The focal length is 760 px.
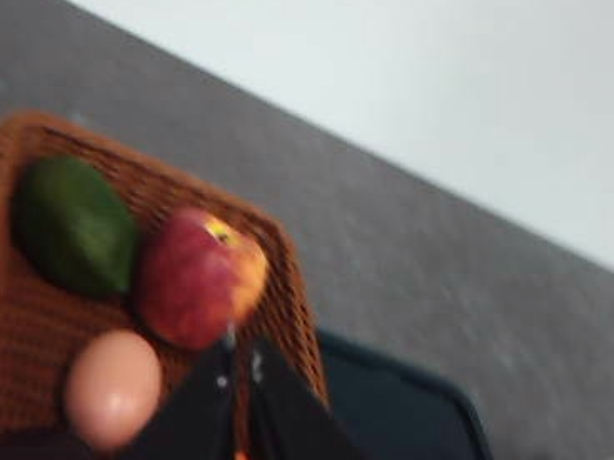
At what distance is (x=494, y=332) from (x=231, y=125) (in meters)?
0.308

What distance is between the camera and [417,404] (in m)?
0.549

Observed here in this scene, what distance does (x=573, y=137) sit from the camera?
0.889m

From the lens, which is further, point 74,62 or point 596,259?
point 596,259

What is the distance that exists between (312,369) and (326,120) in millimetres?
465

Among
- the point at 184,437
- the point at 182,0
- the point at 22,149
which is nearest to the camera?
the point at 184,437

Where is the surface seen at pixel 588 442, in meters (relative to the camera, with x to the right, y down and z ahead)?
(0.231, 0.174, 0.663)

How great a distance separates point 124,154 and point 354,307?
23.8cm

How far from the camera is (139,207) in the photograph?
0.445 metres

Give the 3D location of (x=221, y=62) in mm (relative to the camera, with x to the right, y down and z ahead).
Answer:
(-88, -172, 763)

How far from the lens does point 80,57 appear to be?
0.636 m

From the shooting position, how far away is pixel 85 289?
1.307 feet

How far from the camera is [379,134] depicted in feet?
2.785

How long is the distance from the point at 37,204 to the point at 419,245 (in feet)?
1.466

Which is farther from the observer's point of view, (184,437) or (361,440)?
(361,440)

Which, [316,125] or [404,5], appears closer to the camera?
[404,5]

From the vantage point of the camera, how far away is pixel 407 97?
0.822 meters

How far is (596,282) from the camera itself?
984 mm

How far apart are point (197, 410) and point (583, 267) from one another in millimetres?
971

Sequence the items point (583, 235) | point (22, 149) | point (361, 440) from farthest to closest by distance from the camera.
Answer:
1. point (583, 235)
2. point (361, 440)
3. point (22, 149)

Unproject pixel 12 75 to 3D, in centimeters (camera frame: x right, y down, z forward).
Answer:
(-22.2, -11.6, 55.3)

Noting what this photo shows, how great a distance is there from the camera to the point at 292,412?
10.0cm

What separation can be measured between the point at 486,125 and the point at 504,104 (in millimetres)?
31
